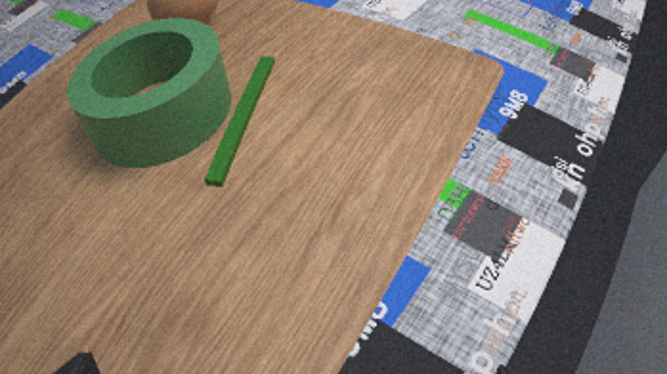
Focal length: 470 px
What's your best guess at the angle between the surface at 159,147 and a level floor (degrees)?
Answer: 90 deg
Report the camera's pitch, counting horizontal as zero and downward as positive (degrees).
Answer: 52 deg
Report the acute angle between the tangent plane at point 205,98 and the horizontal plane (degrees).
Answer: 90 deg
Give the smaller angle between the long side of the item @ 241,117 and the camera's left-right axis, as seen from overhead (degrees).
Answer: 80 deg
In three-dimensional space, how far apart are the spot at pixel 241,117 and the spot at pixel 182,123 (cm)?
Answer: 4 centimeters
